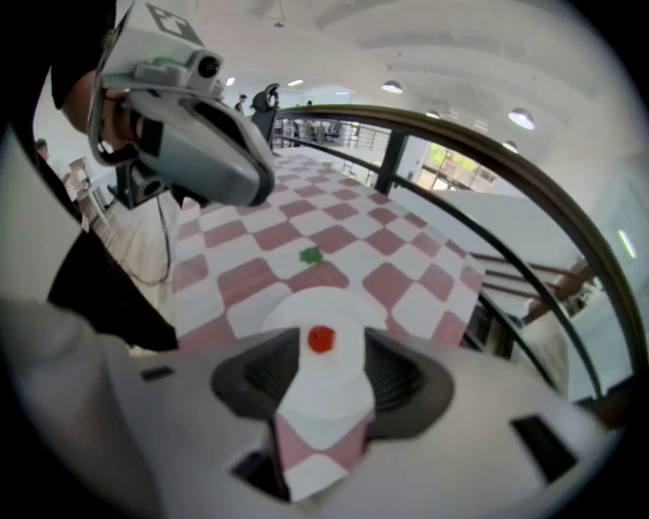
Input: Does the surface at (245,213) or the surface at (196,275) sit farther from the camera?
Output: The surface at (245,213).
Input: Compute the depth of the white plate seen at (323,390) in camera coordinates. (Unit: centimeters)
Output: 13.3 centimeters.
Input: Let me know the depth of the surface at (258,292). (Unit: centimeters)
Output: 20.7 centimeters.
Input: is the surface at (342,203) further away than 75 centimeters from cam
Output: No.
